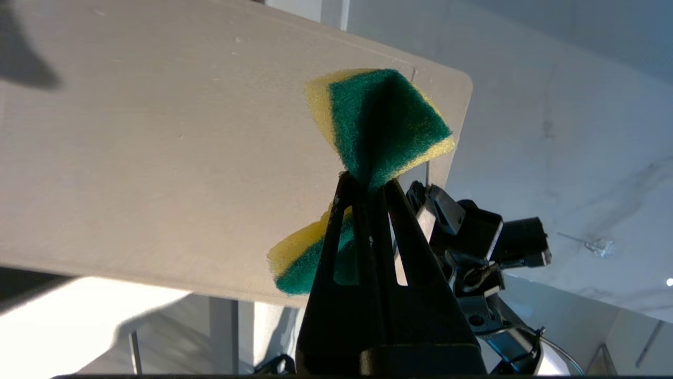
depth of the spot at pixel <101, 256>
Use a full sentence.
The spot at pixel <101, 256> lies at roughly 28.1 cm from the camera.
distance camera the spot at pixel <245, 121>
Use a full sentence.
Measured from the camera, the spot at pixel <245, 121> is 28.4 cm away.
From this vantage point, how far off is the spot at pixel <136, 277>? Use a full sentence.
In camera coordinates, the spot at pixel <136, 277> has a depth of 28.9 cm.
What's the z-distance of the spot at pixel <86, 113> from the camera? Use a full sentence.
In this image, the depth of the spot at pixel <86, 113> is roughly 26.5 cm.
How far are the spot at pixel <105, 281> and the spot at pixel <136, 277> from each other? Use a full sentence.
The spot at pixel <105, 281> and the spot at pixel <136, 277> sit about 7.8 cm from each other.
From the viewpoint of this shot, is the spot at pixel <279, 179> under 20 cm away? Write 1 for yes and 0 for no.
0
